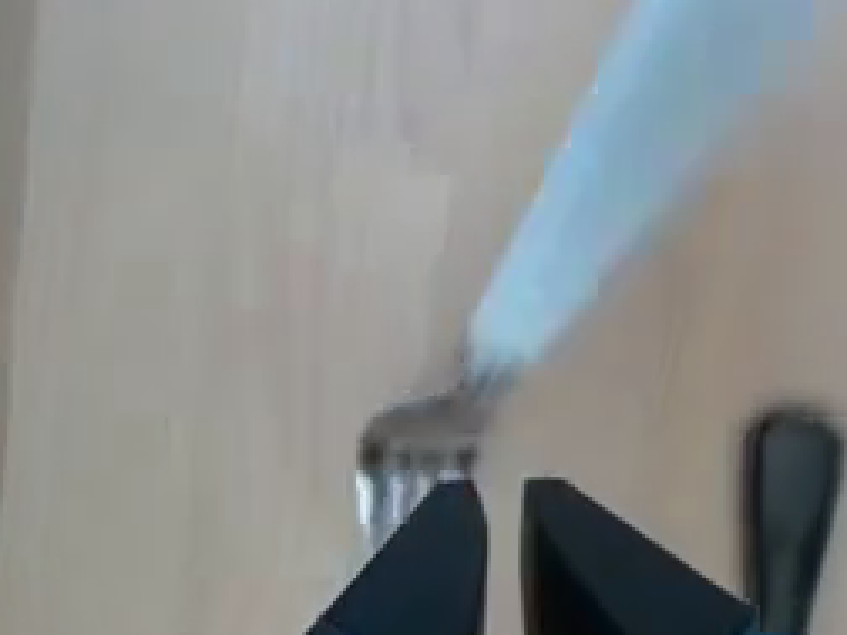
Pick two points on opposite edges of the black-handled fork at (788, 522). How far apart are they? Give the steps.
Real size ~ 1.7 cm
Endpoints: (744, 522), (831, 522)
Size in the image = 831 - 744 = 87 px
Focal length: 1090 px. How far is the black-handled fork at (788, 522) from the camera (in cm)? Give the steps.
Distance = focal length * real size / size in the image = 1090 * 1.7 / 87 = 21.3 cm
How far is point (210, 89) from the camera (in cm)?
22.5
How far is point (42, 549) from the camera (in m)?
0.246
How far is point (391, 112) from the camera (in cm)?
21.9
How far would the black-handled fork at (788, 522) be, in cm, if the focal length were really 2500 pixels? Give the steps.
Distance = focal length * real size / size in the image = 2500 * 1.7 / 87 = 48.9 cm
